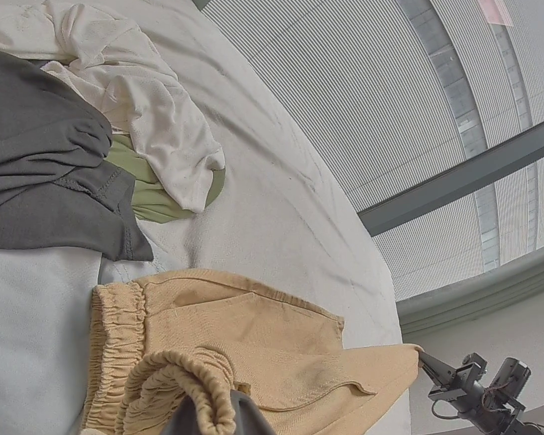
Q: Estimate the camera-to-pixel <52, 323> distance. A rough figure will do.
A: Looks like 104 mm.
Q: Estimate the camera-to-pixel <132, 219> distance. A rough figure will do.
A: Looks like 197 mm.
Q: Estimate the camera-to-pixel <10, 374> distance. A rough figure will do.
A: Looks like 71 mm.
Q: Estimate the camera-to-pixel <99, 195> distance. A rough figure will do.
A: Looks like 167 mm.
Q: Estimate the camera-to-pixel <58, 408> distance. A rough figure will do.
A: Looks like 89 mm.
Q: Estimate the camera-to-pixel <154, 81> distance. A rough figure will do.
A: Looks like 248 mm.
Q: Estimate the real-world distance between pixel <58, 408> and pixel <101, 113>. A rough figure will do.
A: My estimate is 244 mm.
